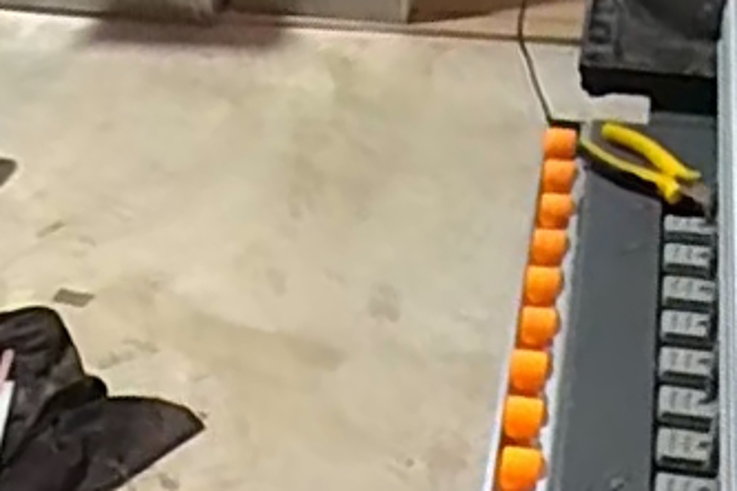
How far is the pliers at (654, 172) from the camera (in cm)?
101.4
